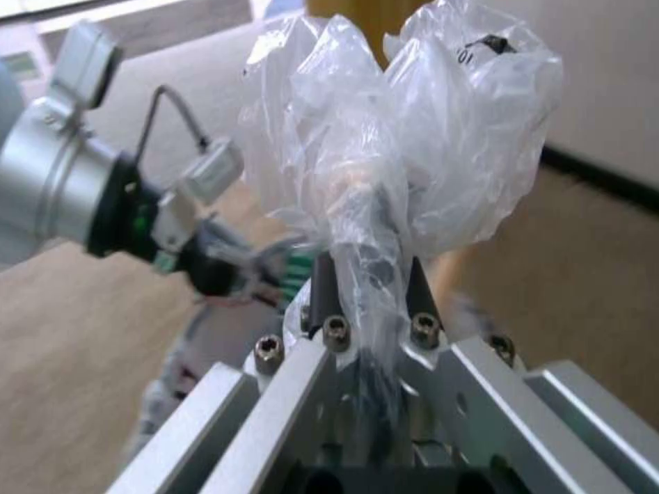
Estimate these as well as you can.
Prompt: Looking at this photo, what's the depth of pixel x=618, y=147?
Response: approx. 82.3 cm

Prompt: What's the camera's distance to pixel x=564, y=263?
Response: approx. 71.0 cm

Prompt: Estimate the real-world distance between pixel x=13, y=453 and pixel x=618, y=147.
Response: approx. 143.8 cm

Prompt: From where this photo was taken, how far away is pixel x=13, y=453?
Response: approx. 67.5 cm

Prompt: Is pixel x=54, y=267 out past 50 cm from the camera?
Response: yes

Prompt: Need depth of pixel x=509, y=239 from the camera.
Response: approx. 77.4 cm

